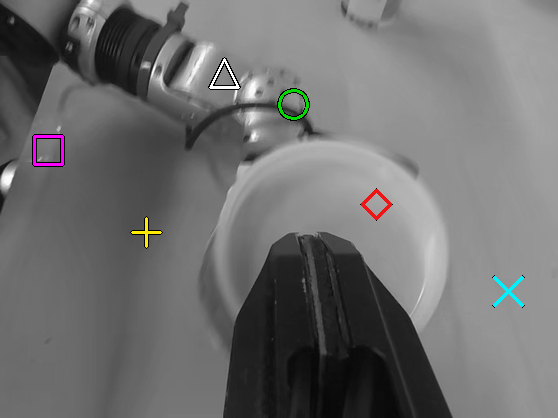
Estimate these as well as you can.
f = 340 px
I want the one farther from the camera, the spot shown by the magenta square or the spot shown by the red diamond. the spot shown by the magenta square
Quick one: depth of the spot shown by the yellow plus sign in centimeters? around 26.5 centimeters
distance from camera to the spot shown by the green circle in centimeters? around 23.6 centimeters
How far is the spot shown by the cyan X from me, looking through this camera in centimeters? around 26.5 centimeters
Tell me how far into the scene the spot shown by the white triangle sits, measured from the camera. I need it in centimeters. around 24.0 centimeters
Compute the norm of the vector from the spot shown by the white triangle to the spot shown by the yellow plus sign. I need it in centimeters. around 13.3 centimeters
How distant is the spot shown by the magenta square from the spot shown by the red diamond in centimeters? around 29.8 centimeters
